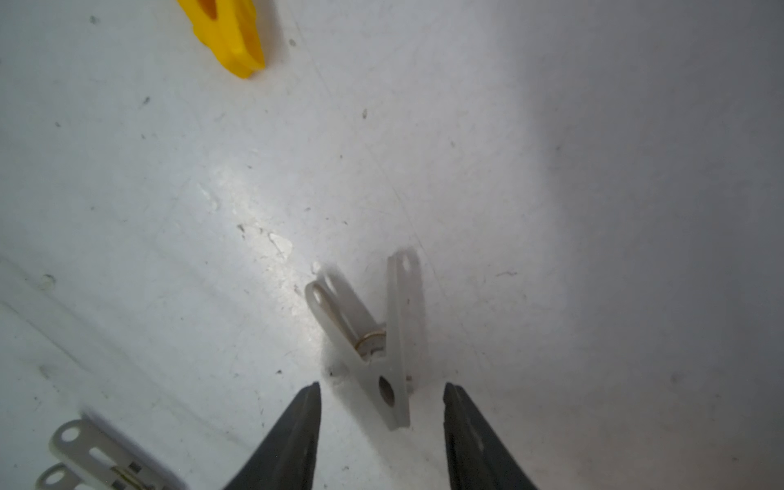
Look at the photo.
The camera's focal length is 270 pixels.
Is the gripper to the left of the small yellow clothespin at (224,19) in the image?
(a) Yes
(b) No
(b)
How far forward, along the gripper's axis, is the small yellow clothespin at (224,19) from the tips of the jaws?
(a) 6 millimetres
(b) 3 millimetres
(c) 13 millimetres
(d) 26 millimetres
(d)
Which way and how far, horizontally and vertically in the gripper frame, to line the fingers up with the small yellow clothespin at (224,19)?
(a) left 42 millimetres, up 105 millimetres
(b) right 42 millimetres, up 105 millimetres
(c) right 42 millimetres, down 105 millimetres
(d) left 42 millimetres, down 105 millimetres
(a)
